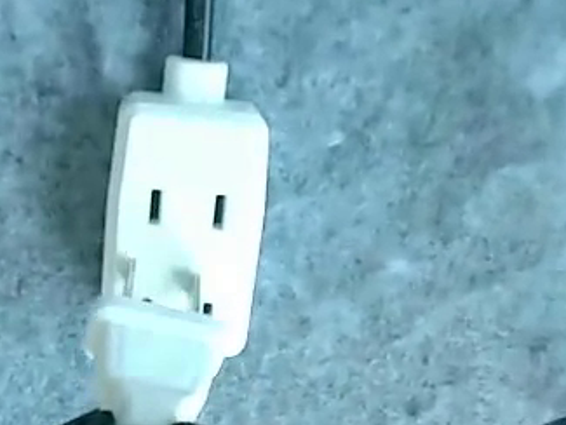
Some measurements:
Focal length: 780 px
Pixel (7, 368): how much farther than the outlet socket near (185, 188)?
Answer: It's 25mm deeper.
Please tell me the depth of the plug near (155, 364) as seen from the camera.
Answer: Estimated at 128mm.
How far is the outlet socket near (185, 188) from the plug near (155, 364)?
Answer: About 32mm, straight-line.
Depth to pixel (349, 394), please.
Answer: Depth: 178mm.
